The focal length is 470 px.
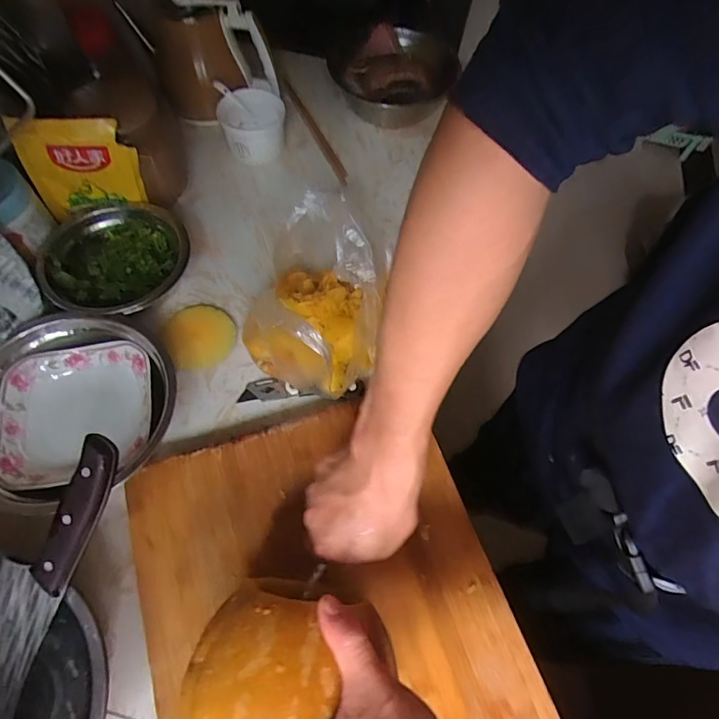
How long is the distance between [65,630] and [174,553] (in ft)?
0.39

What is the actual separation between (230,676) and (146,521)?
213 millimetres

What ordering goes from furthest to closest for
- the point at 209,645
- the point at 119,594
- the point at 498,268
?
the point at 119,594 → the point at 209,645 → the point at 498,268

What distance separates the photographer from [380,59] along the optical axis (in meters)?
0.71

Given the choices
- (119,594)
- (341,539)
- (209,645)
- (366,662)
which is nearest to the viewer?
(366,662)

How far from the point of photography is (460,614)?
1.425ft

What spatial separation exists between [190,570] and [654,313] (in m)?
0.42

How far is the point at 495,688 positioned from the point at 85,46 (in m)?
0.82

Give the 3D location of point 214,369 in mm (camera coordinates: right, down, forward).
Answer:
(-172, 11, 555)

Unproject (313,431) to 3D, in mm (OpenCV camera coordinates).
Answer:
(-50, 77, 503)

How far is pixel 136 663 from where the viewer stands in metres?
0.43

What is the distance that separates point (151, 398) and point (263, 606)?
10.67 inches

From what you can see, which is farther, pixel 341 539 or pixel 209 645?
pixel 341 539

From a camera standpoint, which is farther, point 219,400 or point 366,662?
point 219,400

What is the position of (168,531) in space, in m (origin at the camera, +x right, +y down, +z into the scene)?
(-0.182, 0.164, 0.446)

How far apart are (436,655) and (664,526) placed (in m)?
0.24

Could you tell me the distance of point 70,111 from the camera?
1.800 feet

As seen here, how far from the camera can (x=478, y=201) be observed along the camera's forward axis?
233 mm

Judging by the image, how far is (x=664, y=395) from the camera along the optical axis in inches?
10.25

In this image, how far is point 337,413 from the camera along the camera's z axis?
0.51 m

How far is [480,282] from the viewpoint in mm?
255

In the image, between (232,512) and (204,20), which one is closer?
(232,512)

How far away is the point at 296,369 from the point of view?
49.7cm
